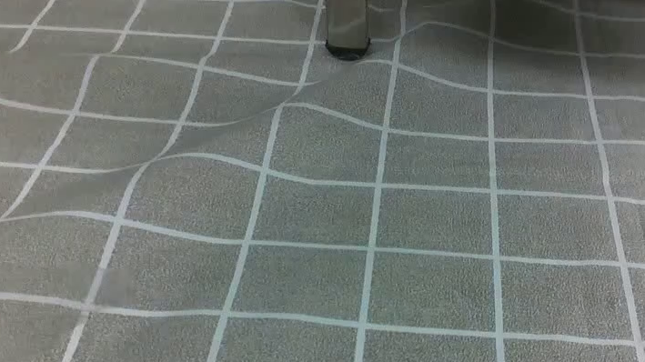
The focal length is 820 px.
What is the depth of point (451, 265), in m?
0.31
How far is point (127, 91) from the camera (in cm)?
38.4
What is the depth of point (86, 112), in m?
0.37
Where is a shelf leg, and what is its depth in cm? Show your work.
Pixel: (347, 4)
Edges: (323, 5), (368, 4)
Span in pixels = √((368 − 323)² + (5 − 4)²) = 45 px
Real span ≈ 2.1 cm
Depth = focal length × real span ÷ span in pixels = 820 × 2.1 ÷ 45 = 38.3 cm
